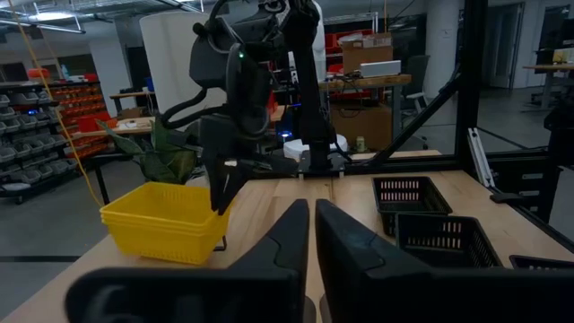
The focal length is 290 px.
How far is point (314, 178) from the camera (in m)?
0.801
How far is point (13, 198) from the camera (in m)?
3.273
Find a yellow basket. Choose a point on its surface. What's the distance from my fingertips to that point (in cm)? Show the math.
Where the fingertips would meet: at (316, 214), depth ≈ 11.0 cm
Yellow basket: at (166, 220), depth ≈ 37.9 cm
Ahead = object depth − fingertip depth = 37.9 − 11.0 = 26.9 cm
Right of the fingertips ≈ -17.1 cm
Down from the fingertips ≈ 5.5 cm
Total distance = √(ahead² + right² + down²) = √(26.9² + (-17.1)² + 5.5²) = 32.3 cm
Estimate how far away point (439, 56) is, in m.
4.131
